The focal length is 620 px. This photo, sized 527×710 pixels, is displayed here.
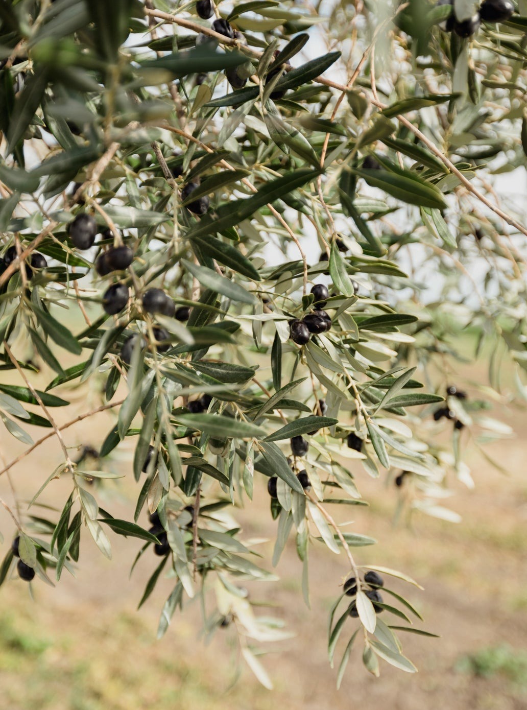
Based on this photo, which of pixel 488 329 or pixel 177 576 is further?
pixel 488 329

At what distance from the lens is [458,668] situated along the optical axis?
129 inches

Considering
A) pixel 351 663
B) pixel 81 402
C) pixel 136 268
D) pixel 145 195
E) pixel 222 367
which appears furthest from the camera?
pixel 351 663

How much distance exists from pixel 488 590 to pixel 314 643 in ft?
4.17

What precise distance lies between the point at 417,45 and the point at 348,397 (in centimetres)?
39

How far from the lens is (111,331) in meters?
0.48

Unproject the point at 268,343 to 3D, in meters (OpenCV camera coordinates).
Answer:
(0.01, -0.02, 0.94)

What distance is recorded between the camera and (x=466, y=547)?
459 centimetres

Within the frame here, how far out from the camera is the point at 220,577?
1031mm

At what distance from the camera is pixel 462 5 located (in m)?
0.51

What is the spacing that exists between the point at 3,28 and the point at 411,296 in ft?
3.01

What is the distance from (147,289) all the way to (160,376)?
68 millimetres

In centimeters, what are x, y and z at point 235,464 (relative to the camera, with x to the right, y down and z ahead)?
(-3, 12, 71)

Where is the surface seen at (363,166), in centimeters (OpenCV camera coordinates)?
(17, -32, 106)

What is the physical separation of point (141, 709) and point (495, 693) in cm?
173

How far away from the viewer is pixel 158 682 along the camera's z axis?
9.82 ft

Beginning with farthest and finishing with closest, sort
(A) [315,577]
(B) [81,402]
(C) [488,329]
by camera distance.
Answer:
1. (A) [315,577]
2. (B) [81,402]
3. (C) [488,329]

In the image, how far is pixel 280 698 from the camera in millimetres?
2972

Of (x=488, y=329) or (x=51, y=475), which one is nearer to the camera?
(x=51, y=475)

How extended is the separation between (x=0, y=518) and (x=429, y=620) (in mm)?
3175

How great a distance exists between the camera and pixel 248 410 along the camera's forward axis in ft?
2.31

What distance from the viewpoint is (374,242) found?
21.7 inches

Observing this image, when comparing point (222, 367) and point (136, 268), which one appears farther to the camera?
point (222, 367)
